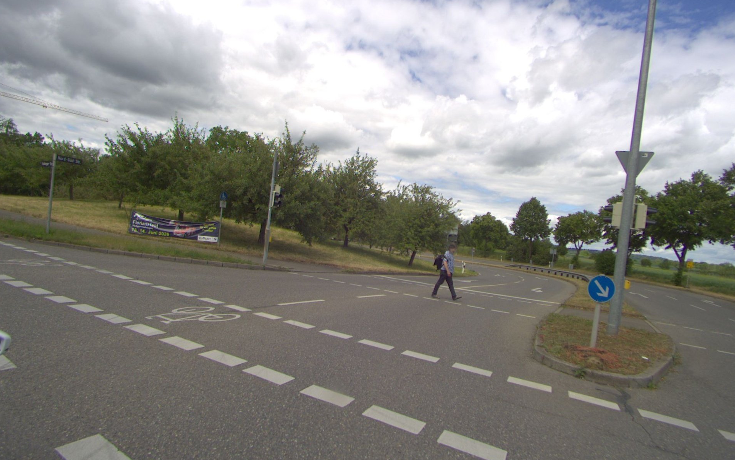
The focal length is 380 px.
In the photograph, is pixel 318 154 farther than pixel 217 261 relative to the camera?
Yes

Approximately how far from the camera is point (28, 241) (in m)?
12.4

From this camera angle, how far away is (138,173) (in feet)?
74.0

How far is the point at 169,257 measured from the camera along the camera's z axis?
12919 mm

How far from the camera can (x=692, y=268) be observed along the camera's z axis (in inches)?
1414

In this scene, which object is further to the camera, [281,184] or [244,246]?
[244,246]

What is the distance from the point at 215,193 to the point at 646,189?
52.8m

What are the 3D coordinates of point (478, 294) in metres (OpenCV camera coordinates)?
(4.56, 2.54, 15.54)

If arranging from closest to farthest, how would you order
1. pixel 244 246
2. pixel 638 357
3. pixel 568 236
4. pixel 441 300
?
1. pixel 638 357
2. pixel 441 300
3. pixel 244 246
4. pixel 568 236

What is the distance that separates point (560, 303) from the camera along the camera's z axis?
49.8ft

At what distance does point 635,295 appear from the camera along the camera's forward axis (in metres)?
26.6

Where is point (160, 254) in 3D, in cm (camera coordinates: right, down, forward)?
(-702, 82, 1295)

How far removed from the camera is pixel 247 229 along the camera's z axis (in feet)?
96.5

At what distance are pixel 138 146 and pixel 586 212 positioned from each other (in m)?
59.2

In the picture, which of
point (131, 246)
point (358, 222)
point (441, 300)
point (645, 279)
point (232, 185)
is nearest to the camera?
point (441, 300)

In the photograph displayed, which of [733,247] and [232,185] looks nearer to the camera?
[232,185]

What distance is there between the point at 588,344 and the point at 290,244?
2202 centimetres

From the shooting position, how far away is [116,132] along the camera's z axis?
22.6m

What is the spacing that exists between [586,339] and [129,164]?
81.2ft

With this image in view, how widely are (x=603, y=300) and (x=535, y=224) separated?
6665cm

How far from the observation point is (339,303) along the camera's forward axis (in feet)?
29.2

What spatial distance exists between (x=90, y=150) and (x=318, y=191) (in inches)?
1069

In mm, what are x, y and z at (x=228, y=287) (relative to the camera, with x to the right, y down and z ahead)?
(-3337, 1331, 9105)
